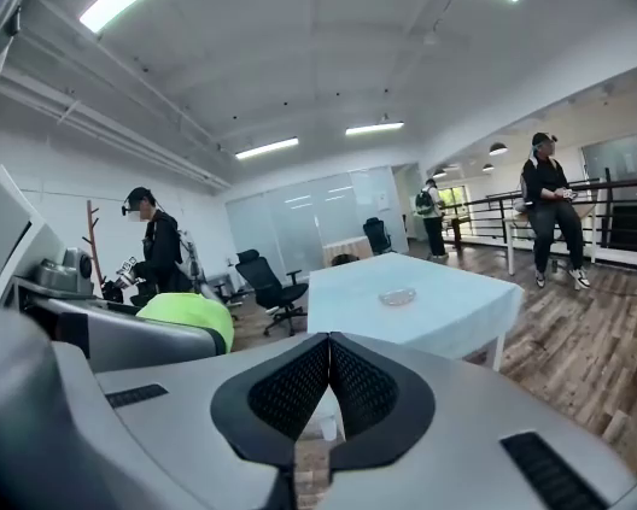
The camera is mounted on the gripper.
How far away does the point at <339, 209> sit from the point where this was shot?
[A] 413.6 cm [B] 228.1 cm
A
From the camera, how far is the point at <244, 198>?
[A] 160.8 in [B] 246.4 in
A
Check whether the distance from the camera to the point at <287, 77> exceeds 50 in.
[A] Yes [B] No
A
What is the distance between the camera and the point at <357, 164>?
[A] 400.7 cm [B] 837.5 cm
A
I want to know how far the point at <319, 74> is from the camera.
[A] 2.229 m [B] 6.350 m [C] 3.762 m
A
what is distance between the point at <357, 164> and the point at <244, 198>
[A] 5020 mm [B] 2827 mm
B
